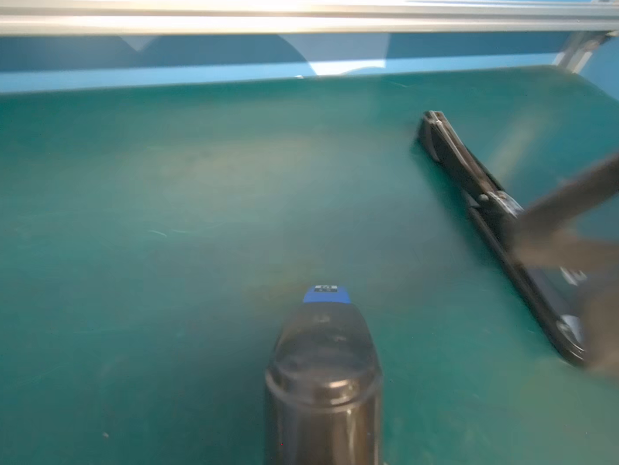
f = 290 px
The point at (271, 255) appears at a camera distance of 23.7cm.
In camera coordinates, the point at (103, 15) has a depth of 30.5cm.
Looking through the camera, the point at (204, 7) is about 33.2cm away.
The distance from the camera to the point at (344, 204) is 27.8cm.
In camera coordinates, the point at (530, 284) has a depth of 22.7cm.
